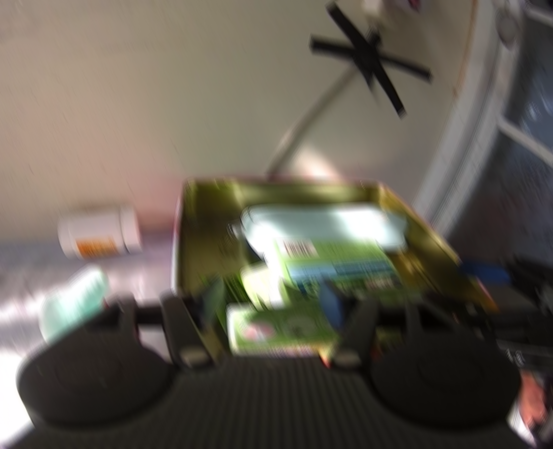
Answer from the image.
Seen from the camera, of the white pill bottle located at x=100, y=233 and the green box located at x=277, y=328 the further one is the white pill bottle.
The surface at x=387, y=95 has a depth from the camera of 31.8 cm.
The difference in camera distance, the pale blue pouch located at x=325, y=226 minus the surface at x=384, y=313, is 20.2 cm.
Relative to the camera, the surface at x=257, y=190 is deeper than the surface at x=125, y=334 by 26.9 cm.
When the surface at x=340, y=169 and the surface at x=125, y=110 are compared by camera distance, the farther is the surface at x=340, y=169.
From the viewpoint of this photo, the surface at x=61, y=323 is 12.3 cm away.
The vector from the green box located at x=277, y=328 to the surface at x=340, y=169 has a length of 27.9 cm.
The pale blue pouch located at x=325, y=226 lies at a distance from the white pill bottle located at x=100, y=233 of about 26.1 cm.
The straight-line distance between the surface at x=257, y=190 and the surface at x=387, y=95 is 24.0 cm.
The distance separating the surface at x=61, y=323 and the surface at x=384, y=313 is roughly 19.5 cm.
